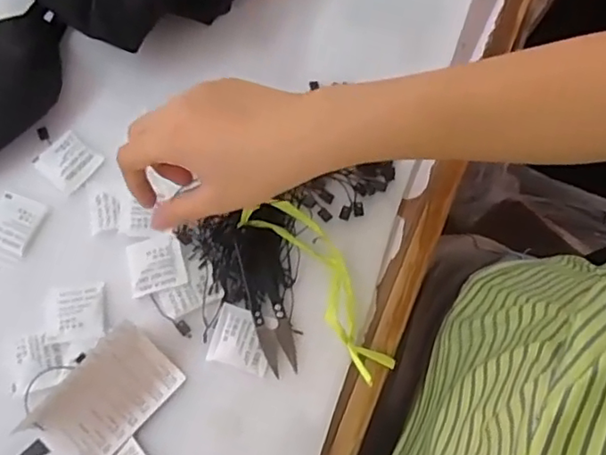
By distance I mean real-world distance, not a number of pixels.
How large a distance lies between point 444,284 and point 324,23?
0.783 feet

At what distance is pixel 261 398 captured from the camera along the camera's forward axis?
15.30 inches

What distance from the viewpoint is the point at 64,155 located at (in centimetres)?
44.0

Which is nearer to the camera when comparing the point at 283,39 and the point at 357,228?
the point at 357,228

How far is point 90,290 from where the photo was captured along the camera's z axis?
16.06 inches

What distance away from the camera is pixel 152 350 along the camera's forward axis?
0.394 metres

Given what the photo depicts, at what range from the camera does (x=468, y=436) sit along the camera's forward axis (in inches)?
13.77

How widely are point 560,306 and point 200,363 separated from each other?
24.0 centimetres

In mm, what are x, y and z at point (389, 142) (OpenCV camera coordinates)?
(49, -48, 328)

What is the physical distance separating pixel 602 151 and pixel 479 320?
0.141m

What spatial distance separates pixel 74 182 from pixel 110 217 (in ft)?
0.137

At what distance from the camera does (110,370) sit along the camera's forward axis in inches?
15.23

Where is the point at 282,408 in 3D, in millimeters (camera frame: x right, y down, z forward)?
(-14, 119, 387)

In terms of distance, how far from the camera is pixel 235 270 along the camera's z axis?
0.407 metres

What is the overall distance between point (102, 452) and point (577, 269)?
35.8 centimetres

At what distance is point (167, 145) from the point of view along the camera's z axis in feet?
1.067

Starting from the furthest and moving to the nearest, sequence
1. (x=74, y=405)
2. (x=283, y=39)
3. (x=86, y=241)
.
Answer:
(x=283, y=39) > (x=86, y=241) > (x=74, y=405)

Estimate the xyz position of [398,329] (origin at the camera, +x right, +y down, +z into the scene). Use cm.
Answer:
(6.6, 7.0, 40.6)

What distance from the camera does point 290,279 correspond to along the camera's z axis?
0.407m

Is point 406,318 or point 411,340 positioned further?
point 411,340

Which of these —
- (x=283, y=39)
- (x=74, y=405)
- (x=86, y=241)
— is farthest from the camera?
(x=283, y=39)

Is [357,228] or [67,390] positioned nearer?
[67,390]

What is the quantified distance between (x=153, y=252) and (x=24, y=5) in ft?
0.775
